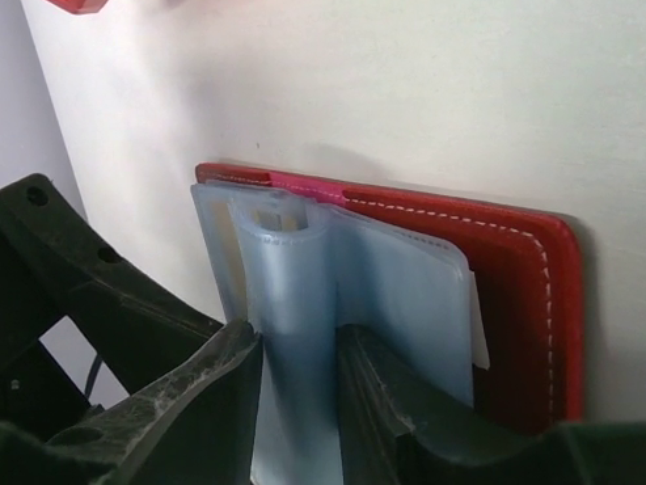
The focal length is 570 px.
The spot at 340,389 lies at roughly 12.8 centimeters from the camera.
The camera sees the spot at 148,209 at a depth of 32.8 centimeters.
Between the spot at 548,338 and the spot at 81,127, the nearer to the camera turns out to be the spot at 548,338.
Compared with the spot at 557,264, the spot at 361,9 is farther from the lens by 2.5 centimeters.
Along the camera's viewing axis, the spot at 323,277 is 12.6 centimeters out.
